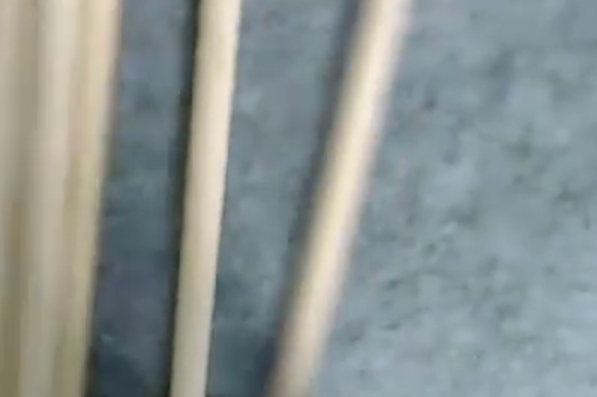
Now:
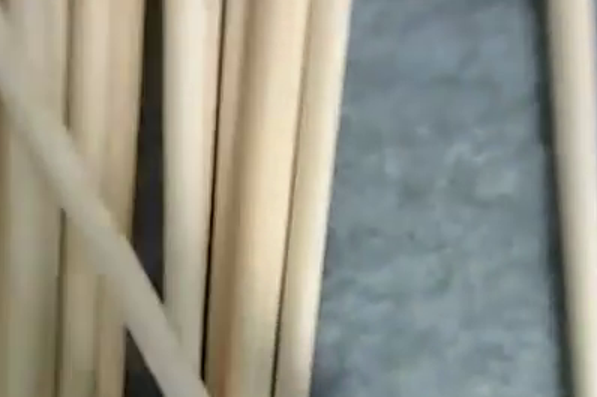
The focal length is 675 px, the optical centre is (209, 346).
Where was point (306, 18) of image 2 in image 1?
out of view
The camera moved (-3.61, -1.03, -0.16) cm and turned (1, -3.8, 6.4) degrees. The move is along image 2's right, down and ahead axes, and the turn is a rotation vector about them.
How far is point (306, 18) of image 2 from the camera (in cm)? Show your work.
Match in image 1: out of view, so can't triangulate
Depth ≈ 9.3 cm
